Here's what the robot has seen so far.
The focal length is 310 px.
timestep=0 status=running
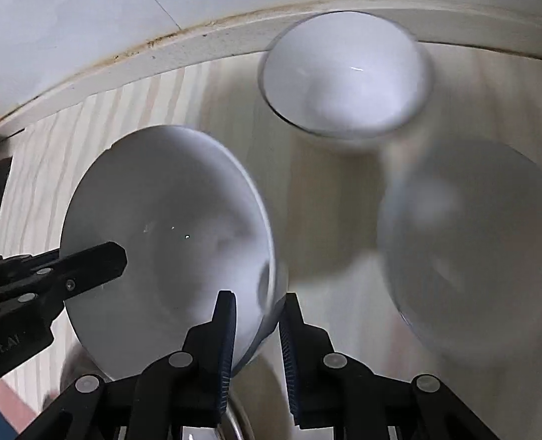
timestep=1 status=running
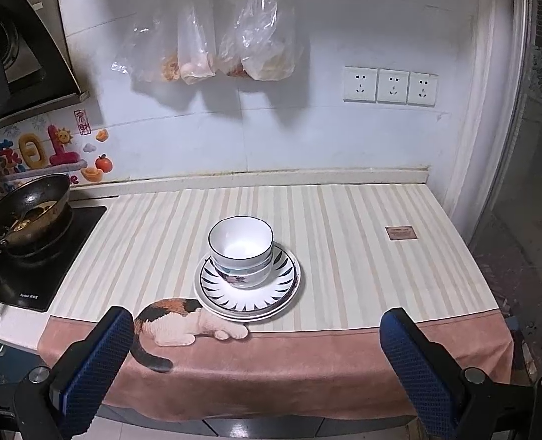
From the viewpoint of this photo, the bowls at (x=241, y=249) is 56.7 cm away.
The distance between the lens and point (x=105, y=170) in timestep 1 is 85.3 cm.
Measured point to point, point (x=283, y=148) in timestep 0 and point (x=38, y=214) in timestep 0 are 35.3 cm apart.
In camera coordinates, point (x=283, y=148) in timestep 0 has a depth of 24.0 cm.
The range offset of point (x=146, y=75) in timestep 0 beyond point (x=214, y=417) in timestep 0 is 25.0 cm.
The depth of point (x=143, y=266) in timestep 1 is 65.0 cm.
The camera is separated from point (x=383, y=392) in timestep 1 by 46.8 cm.
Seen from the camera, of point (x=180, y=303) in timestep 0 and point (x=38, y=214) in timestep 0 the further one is point (x=38, y=214) in timestep 0.
